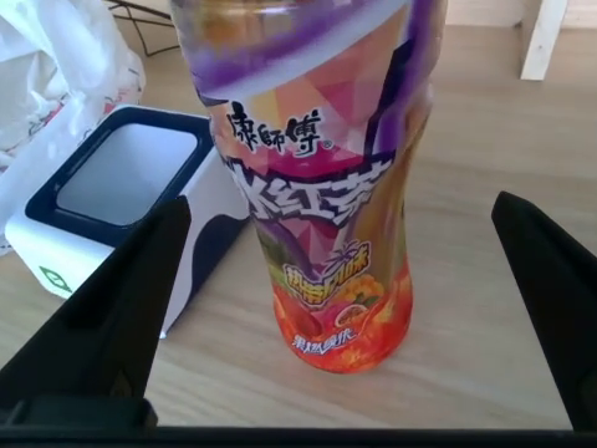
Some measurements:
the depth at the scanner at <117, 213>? 208 millimeters, roughly.
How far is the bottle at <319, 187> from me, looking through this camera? 99 millimeters.
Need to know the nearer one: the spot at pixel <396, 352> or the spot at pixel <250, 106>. That would be the spot at pixel <250, 106>.
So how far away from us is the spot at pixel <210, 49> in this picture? Somewhere near 78 millimeters.
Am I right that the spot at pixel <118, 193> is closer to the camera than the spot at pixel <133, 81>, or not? Yes
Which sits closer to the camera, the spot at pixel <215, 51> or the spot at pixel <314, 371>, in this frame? The spot at pixel <215, 51> is closest.
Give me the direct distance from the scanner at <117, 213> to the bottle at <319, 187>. Looks like 145 millimeters.
